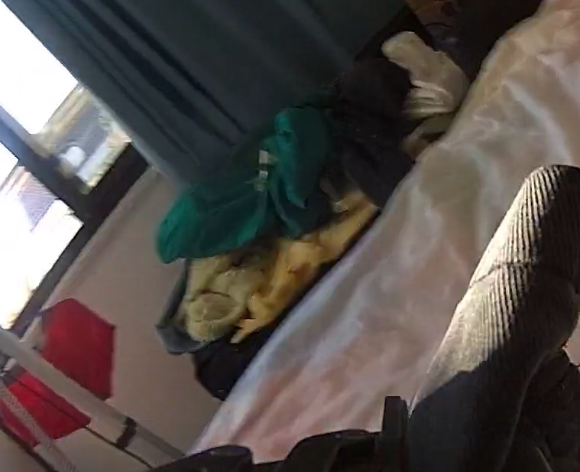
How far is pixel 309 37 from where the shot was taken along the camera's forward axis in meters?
1.57

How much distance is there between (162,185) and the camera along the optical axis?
166.8 cm

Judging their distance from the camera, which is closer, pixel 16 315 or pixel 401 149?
pixel 401 149

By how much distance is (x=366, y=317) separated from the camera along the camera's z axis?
1.663ft

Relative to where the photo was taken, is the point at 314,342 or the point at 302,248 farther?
the point at 302,248

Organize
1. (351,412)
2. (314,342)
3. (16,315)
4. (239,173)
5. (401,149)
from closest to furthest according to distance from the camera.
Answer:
(351,412), (314,342), (401,149), (239,173), (16,315)

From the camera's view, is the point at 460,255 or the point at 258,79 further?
the point at 258,79

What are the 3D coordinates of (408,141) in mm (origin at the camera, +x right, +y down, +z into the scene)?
(244, -199, 1167)

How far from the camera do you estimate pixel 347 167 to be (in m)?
1.20

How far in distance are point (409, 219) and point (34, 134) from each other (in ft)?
4.99

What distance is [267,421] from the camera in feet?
1.70

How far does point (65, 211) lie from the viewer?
69.72 inches

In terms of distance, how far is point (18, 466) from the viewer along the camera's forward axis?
3.709 feet

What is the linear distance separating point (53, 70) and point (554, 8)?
4.989 feet

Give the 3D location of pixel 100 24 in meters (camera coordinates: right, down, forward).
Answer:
(-0.552, -0.586, 1.468)

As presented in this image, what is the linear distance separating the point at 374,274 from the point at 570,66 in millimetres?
298

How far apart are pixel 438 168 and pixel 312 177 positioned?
0.69 m

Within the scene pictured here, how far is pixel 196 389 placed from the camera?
1.71m

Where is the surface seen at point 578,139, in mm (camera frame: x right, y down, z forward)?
(243, -87, 439)

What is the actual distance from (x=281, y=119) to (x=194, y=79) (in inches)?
16.35

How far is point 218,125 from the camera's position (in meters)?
1.58

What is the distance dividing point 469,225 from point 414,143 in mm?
710

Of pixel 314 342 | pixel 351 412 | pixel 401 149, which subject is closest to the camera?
pixel 351 412
